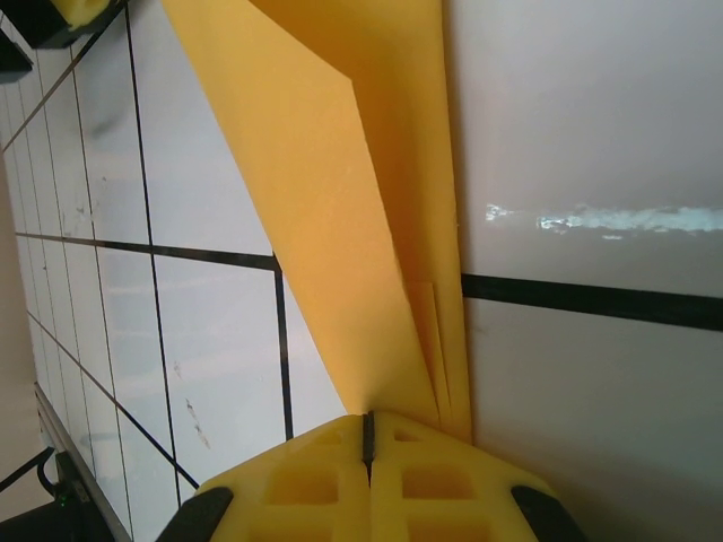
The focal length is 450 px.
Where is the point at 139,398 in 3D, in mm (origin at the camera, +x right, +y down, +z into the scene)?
(-119, 66, 238)

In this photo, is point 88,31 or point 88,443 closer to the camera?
point 88,31

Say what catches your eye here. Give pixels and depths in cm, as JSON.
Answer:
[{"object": "layered paper", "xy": [362, 203], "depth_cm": 7.8}]

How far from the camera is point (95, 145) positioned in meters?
0.236

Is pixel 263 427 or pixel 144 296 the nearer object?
pixel 263 427

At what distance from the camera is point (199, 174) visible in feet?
0.485

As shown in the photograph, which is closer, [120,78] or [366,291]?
[366,291]

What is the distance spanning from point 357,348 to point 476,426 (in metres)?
0.026

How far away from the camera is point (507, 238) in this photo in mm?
70

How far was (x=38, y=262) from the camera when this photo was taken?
0.444m

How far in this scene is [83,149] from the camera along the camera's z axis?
257mm

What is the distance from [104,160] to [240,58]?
178mm

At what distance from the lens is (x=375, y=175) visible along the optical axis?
7.5cm

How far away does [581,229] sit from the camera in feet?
0.203

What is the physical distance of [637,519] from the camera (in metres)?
0.061

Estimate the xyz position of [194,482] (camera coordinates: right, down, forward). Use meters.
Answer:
(-0.072, 0.089, 0.191)

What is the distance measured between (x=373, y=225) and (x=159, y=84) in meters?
0.129

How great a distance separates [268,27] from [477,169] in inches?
1.79
